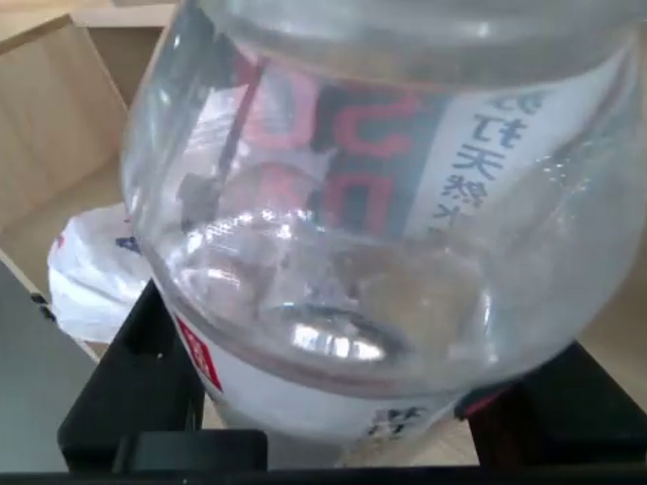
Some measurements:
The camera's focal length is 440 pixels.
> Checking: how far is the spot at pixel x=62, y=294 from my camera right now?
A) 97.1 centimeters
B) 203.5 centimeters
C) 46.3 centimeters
C
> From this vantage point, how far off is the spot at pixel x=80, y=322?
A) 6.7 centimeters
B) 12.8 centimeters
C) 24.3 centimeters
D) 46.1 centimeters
D
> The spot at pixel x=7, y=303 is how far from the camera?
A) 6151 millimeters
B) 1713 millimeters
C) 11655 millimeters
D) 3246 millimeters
B
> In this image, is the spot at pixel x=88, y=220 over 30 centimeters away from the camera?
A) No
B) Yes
B
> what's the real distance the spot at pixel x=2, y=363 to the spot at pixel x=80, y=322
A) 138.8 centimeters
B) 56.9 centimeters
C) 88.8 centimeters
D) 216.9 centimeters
A
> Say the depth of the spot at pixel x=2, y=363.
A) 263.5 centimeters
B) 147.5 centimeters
B
